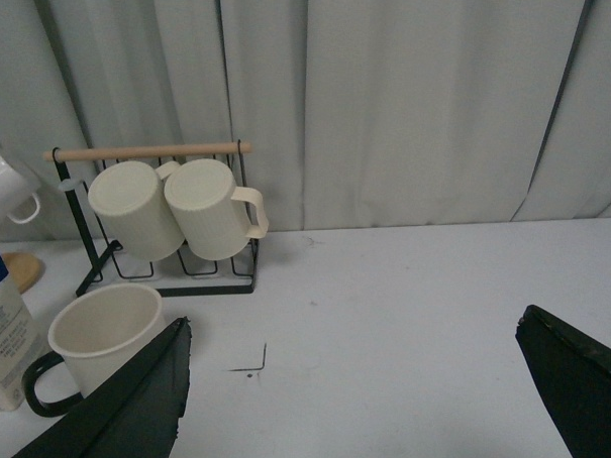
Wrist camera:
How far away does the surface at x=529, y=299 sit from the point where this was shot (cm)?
50 centimetres
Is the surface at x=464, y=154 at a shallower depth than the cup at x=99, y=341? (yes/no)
no
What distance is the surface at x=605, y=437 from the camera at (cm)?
7 centimetres
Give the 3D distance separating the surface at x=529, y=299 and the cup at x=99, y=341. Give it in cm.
50 centimetres
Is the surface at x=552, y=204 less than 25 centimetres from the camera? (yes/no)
no
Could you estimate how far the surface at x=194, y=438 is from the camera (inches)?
14 inches
